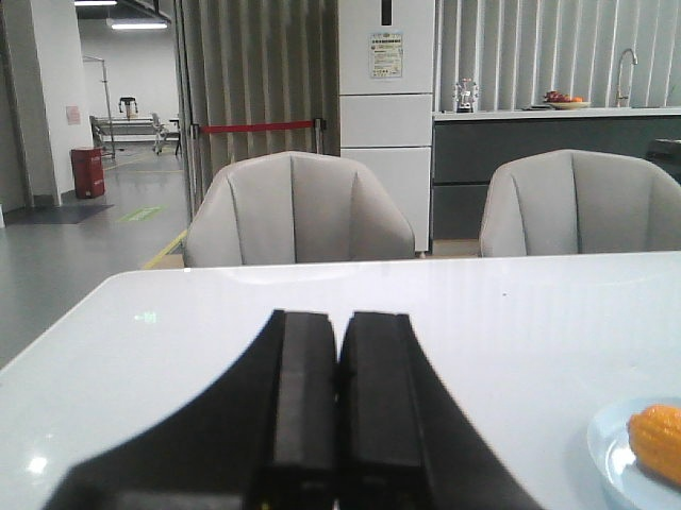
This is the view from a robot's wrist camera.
What's the depth of the spot at pixel [387, 205] in this frame? Use a full sentence. -> The camera sees the spot at pixel [387, 205] at a depth of 1143 millimeters.
Estimate the distance from the camera to the corn located at [658, 442]. Use a full sentence. -> The estimated depth of the corn located at [658, 442] from the camera is 381 millimeters.
how far the corn located at [658, 442] from the spot at pixel [635, 231]
Use a full sentence. -> Measured in 3D, the distance from the corn located at [658, 442] to the spot at pixel [635, 231] is 807 millimeters.
Looking at this photo, would you say the spot at pixel [236, 210] is nearer to the camera than the spot at pixel [494, 279]? True or false? -> False
Checking: how far is the spot at pixel [465, 486] from my camera right now? Use a full sentence. -> The distance between the camera and the spot at pixel [465, 486] comes out to 67 millimeters.
Pick the nearer of the spot at pixel [635, 231] and the spot at pixel [101, 479]. Use a full sentence. -> In the comparison between the spot at pixel [635, 231] and the spot at pixel [101, 479], the closer to the camera is the spot at pixel [101, 479].
